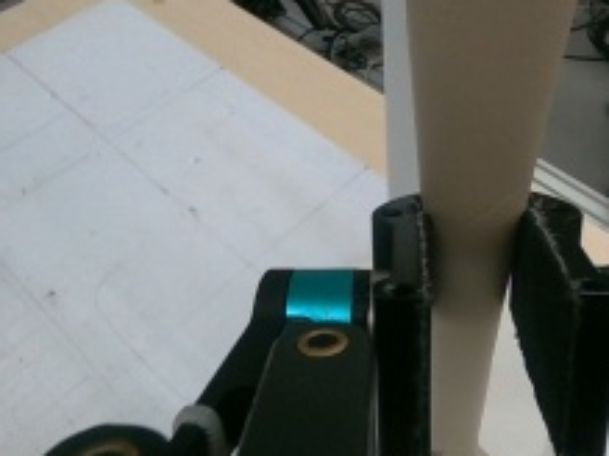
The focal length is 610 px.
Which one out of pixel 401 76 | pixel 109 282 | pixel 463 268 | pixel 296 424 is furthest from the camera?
pixel 109 282

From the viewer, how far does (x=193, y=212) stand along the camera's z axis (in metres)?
0.515

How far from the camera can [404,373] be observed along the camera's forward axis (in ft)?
0.255

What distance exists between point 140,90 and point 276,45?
0.141 metres

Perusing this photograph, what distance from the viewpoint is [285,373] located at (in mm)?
64

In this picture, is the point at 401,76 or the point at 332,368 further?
the point at 401,76

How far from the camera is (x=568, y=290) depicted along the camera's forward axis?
7.3 cm

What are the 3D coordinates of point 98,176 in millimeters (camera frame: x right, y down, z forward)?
(-172, -44, 553)

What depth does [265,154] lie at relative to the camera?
54.1cm

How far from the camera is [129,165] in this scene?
556mm

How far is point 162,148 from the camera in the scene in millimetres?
563

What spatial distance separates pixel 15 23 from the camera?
71.8 cm

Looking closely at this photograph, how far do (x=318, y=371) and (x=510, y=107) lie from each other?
0.136 ft

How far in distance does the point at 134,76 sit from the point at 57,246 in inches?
7.81

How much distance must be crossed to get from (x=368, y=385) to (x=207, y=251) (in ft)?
1.426

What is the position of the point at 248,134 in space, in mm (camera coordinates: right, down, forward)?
(-48, -84, 559)

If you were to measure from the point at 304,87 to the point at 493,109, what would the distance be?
0.529m

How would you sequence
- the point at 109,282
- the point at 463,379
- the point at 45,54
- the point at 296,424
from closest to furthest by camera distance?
the point at 296,424 → the point at 463,379 → the point at 109,282 → the point at 45,54

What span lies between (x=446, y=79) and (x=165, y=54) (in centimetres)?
60.6

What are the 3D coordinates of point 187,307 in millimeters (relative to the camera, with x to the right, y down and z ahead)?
(-83, 58, 463)

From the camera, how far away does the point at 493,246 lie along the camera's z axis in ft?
0.323

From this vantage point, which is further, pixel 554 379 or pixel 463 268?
pixel 463 268

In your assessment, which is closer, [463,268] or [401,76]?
[463,268]
